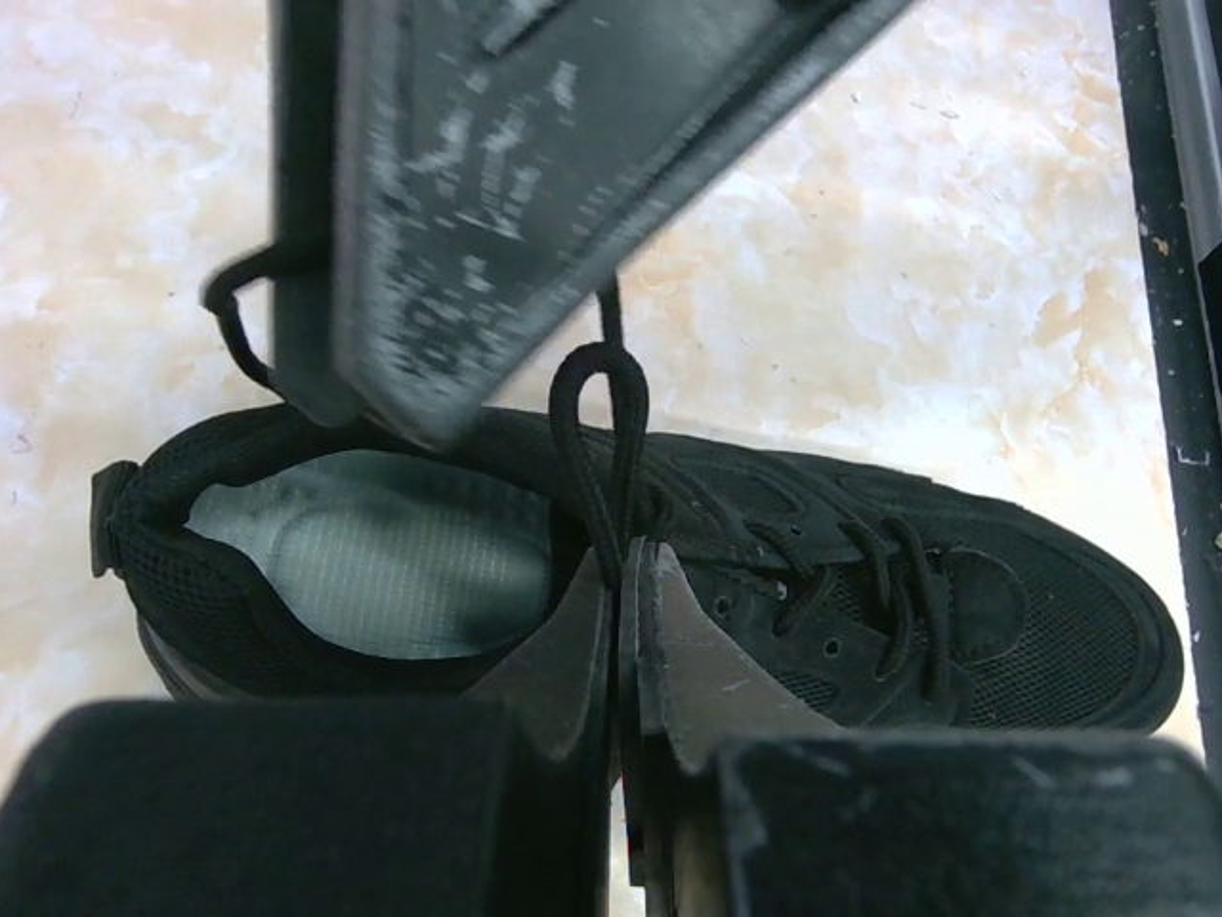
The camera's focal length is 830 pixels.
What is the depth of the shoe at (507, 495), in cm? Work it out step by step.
Physical span ~ 23.6 cm
Edge pixels: (98, 476), (1048, 522)
Span in the image = sqrt((1048 - 98)**2 + (522 - 476)**2) = 951 px
Distance = focal length * physical span / span in the image = 830 * 23.6 / 951 = 20.6 cm
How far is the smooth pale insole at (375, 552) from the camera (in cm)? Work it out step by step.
Physical span ~ 7.8 cm
Edge pixels: (187, 526), (550, 578)
Span in the image = sqrt((550 - 187)**2 + (578 - 526)**2) = 367 px
Distance = focal length * physical span / span in the image = 830 * 7.8 / 367 = 17.6 cm
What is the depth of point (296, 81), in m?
0.12
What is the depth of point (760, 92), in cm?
8.4
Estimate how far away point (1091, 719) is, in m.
0.21
